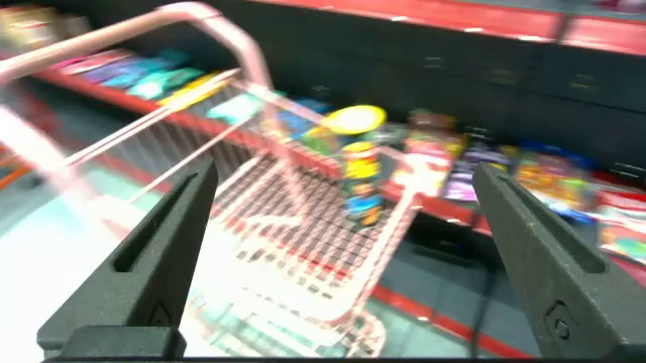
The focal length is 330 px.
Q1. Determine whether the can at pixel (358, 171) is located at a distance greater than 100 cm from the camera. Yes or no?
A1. no

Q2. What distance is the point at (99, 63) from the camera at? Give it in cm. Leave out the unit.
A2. 132.4

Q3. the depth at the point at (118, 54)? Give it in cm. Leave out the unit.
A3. 137.4

